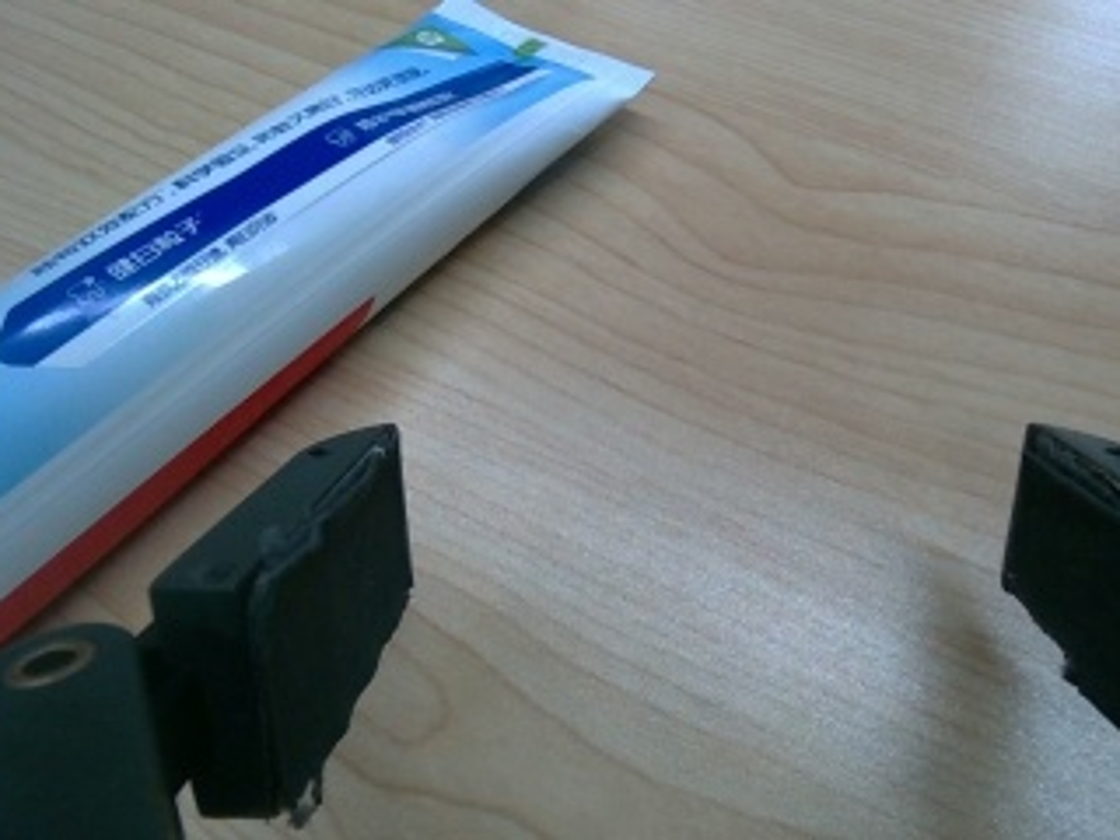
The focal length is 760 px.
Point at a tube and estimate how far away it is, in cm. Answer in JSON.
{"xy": [229, 246], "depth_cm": 11.9}
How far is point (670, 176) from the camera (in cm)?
16.1
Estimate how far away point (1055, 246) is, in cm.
14.5
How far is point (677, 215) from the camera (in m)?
0.15
